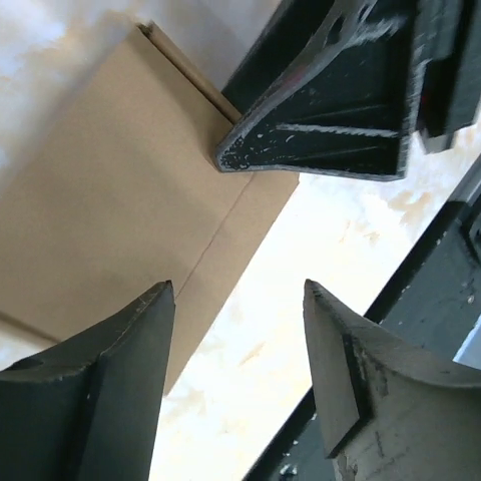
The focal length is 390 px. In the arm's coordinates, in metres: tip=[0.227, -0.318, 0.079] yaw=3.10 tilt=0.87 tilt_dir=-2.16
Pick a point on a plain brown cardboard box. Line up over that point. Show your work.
Plain brown cardboard box: pixel (123, 207)
Where the gripper would land: (191, 270)
Error right in the image ≈ -0.030 m
Error up in the image ≈ 0.031 m
Image right, in the arm's axes = (cos(yaw), sin(yaw)) = (cos(3.10), sin(3.10)) = (-0.999, 0.042)
Image up, in the arm's axes = (-sin(yaw), cos(yaw)) = (-0.042, -0.999)
Move = error right × image right + error up × image up = -0.030 × (-0.999, 0.042) + 0.031 × (-0.042, -0.999) = (0.029, -0.032) m
Goal = tip + move = (0.227, -0.318) + (0.029, -0.032) = (0.256, -0.350) m
Length of the move = √(0.029² + (-0.032)²) = 0.043 m
Lined up before the move (within 0.02 m)? 0.043 ≥ 0.02, so no
